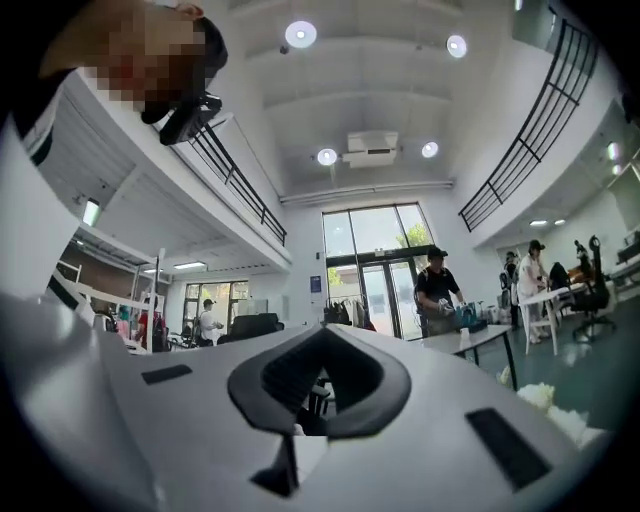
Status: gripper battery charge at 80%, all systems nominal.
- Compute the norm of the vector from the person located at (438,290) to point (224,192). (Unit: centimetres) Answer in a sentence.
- I'd say 295 cm.
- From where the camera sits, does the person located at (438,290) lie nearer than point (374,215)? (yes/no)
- yes
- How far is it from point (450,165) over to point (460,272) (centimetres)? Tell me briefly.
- approx 340 cm
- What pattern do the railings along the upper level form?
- The railings form a pattern of evenly spaced dark parallel bars.
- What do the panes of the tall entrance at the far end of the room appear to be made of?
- Clear glass.
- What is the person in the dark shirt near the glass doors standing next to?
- The person is standing next to a table with items on it.
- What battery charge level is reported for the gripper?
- 80%.
